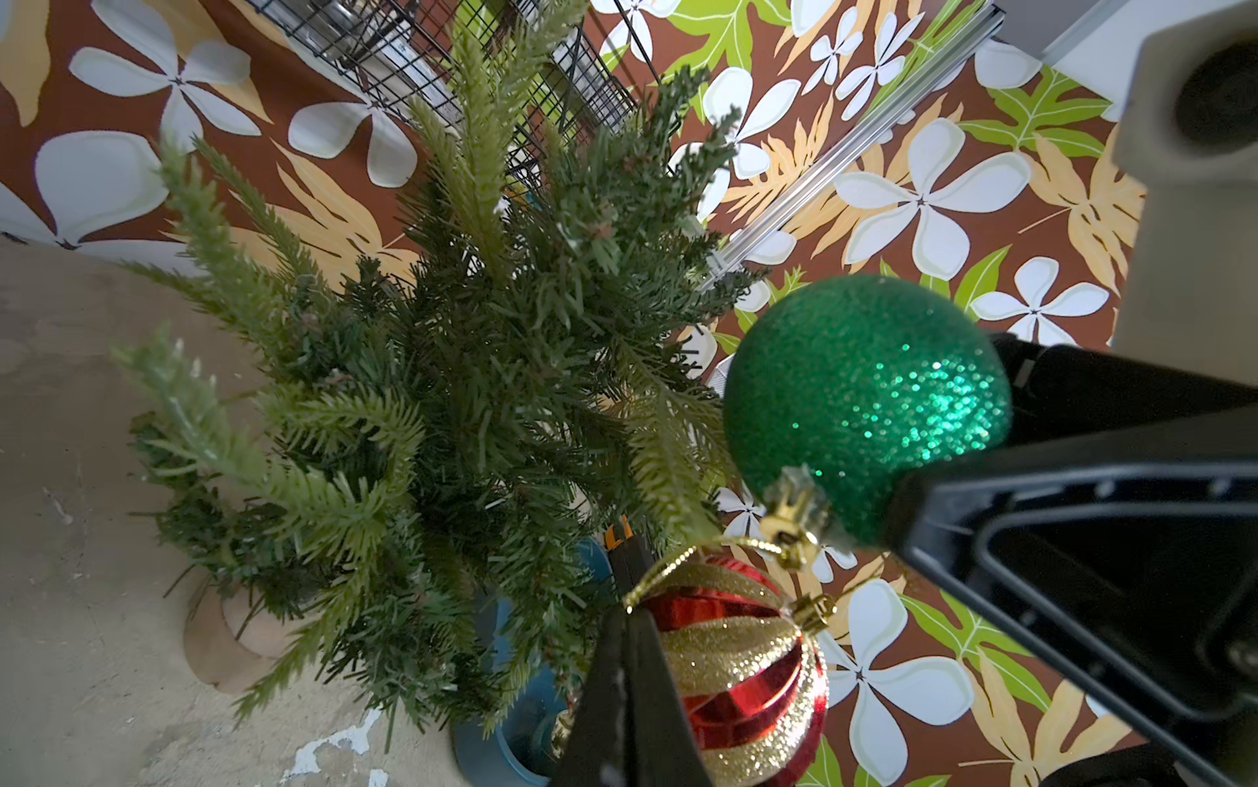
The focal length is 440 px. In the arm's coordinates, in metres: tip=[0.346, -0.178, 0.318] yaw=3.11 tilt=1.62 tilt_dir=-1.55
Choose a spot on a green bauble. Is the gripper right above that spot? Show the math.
Green bauble: pixel (867, 386)
Where the gripper would land: (627, 638)
Offset right in the picture: about -0.008 m (measured in the arm's xy plane; from this camera angle, the point appears right of the landing spot)
Offset up in the picture: about 0.006 m
Picture right, in the arm's axes = (cos(yaw), sin(yaw)) = (cos(3.11), sin(3.11)) = (-1.000, 0.032)
Picture up, in the arm's axes = (-sin(yaw), cos(yaw)) = (-0.032, -1.000)
Move = offset right * picture right + offset up * picture up = -0.008 * (-1.000, 0.032) + 0.006 * (-0.032, -1.000) = (0.008, -0.006) m
New position = tip + move = (0.346, -0.178) + (0.008, -0.006) = (0.354, -0.184) m
Distance to move = sqrt(0.008^2 + (-0.006)^2) = 0.010 m
Lined up (within 0.02 m)? 0.010 < 0.02, so yes
